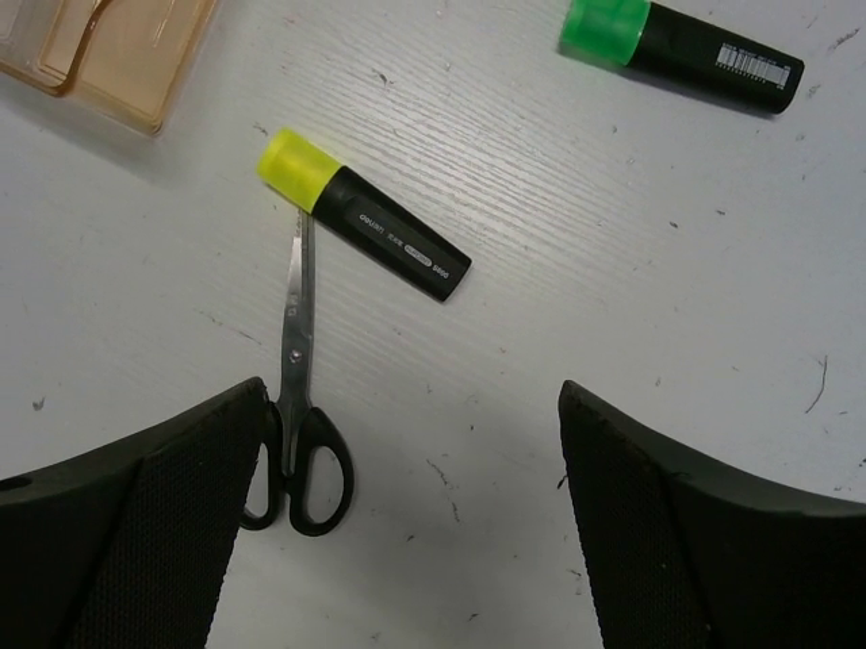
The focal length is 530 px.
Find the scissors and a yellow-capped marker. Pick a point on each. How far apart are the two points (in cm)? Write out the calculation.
Scissors: at (302, 431), depth ≈ 25.5 cm
Yellow-capped marker: at (302, 172), depth ≈ 23.5 cm
Gap in the image plane ≈ 11.9 cm
Depth gap = 25.5 - 23.5 = 2.0 cm
Distance = √(gap in the image plane² + depth gap²) = √(11.9² + 2.0²) = 12.1 cm
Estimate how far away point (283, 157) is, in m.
0.236
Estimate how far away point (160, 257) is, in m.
0.256
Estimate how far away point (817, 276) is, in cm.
24.3
